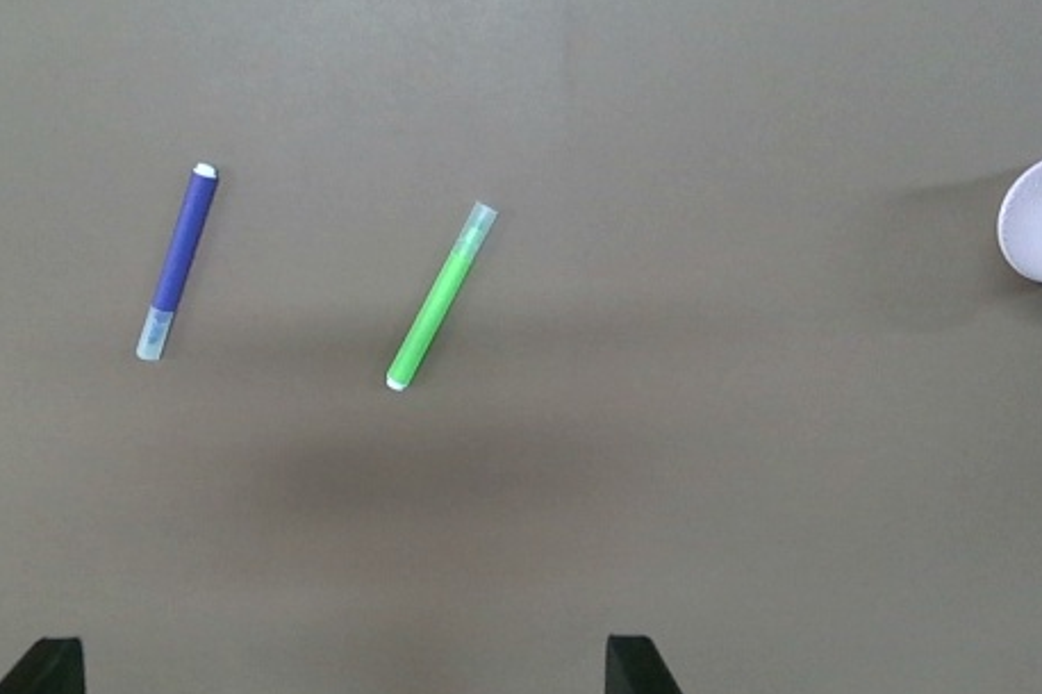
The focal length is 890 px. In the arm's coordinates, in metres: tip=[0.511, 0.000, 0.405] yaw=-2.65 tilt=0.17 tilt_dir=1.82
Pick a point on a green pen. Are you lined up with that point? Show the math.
Green pen: at (437, 296)
Going straight down, the gripper lands at: (411, 261)
Gap right in the image ≈ 0.016 m
Gap up in the image ≈ -0.021 m
Image right, in the arm's axes = (cos(yaw), sin(yaw)) = (cos(-2.65), sin(-2.65)) = (-0.882, -0.472)
Image up, in the arm's axes = (-sin(yaw), cos(yaw)) = (0.472, -0.882)
Move = gap right × image right + gap up × image up = 0.016 × (-0.882, -0.472) + (-0.021) × (0.472, -0.882) = (-0.024, 0.011) m
New position = tip + move = (0.511, 0.000) + (-0.024, 0.011) = (0.487, 0.011) m
Distance to move = √((-0.024)² + 0.011²) = 0.026 m
Lined up (within 0.02 m)? 0.026 ≥ 0.02, so no
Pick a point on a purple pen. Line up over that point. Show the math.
Purple pen: at (178, 265)
Going straight down, the gripper lands at: (411, 261)
Gap right in the image ≈ -0.149 m
Gap up in the image ≈ 0.001 m
Image right, in the arm's axes = (cos(yaw), sin(yaw)) = (cos(-2.65), sin(-2.65)) = (-0.882, -0.472)
Image up, in the arm's axes = (-sin(yaw), cos(yaw)) = (0.472, -0.882)
Move = gap right × image right + gap up × image up = -0.149 × (-0.882, -0.472) + 0.001 × (0.472, -0.882) = (0.132, 0.069) m
New position = tip + move = (0.511, 0.000) + (0.132, 0.069) = (0.643, 0.069) m
Distance to move = √(0.132² + 0.069²) = 0.149 m
Lined up already (within 0.02 m)? 0.149 ≥ 0.02, so no
